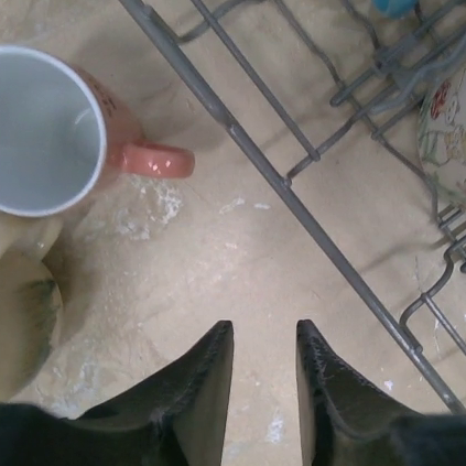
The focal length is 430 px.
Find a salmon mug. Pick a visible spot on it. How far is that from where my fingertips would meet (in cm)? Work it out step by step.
Where the fingertips would meet: pixel (265, 329), depth ≈ 14.8 cm
Salmon mug: pixel (34, 134), depth ≈ 22.2 cm
Ahead = object depth - fingertip depth = 22.2 - 14.8 = 7.4 cm
Right of the fingertips ≈ -12.5 cm
Down from the fingertips ≈ -8.9 cm
Straight-line distance = sqrt(ahead^2 + right^2 + down^2) = sqrt(7.4^2 + (-12.5)^2 + (-8.9)^2) = 17.0 cm
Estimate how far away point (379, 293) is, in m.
0.28
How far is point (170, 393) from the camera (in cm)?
8.2
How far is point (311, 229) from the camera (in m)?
0.27
